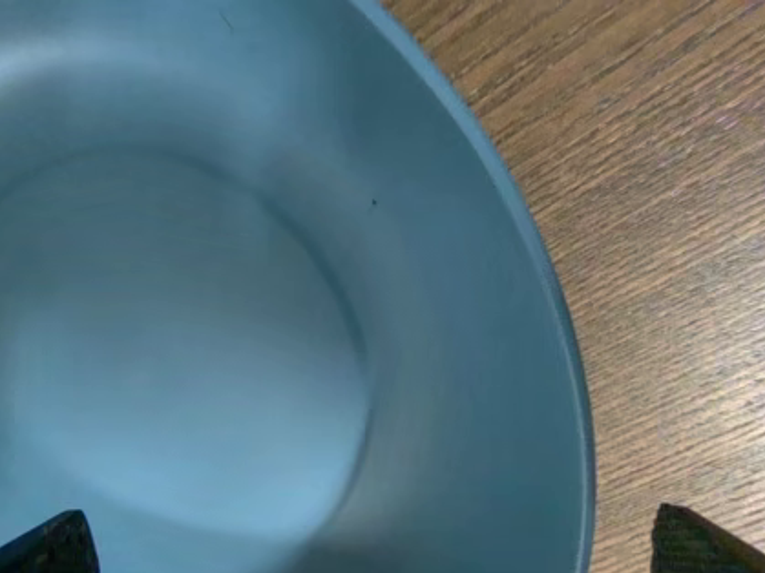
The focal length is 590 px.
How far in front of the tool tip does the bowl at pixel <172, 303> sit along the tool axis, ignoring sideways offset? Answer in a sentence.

Along the tool axis, the bowl at pixel <172, 303> sits beyond the tool tip by 0.063 meters.

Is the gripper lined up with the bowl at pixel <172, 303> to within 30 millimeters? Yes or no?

no

